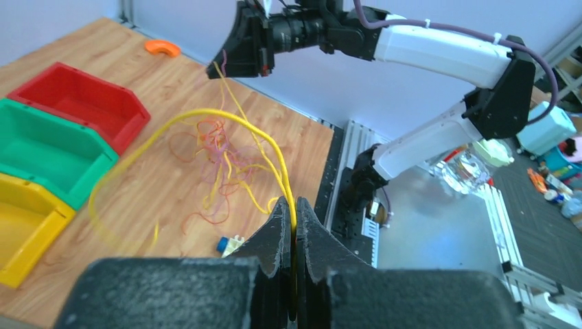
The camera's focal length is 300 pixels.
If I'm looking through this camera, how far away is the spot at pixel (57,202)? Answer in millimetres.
434 millimetres.

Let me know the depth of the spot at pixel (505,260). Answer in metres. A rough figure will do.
0.81 metres.

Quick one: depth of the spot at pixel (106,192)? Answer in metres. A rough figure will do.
0.52 metres.

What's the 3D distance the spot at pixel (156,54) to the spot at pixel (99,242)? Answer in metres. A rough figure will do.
0.53 metres.

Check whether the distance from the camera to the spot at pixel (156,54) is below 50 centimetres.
No.

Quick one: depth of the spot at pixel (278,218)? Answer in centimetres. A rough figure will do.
11 centimetres.

